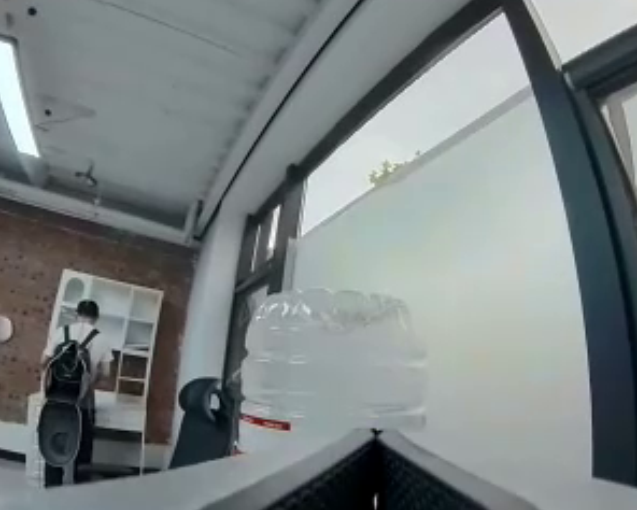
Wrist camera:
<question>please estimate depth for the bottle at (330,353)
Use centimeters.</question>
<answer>33</answer>
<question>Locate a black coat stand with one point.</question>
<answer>Not in frame.</answer>
